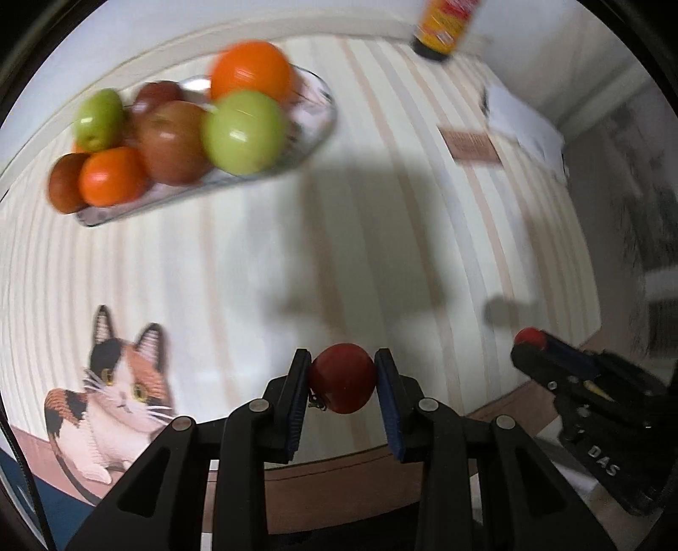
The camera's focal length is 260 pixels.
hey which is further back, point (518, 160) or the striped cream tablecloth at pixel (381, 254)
point (518, 160)
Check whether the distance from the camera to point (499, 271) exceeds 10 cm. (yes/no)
yes
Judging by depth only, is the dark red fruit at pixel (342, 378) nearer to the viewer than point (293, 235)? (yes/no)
yes
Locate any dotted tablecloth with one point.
not in view
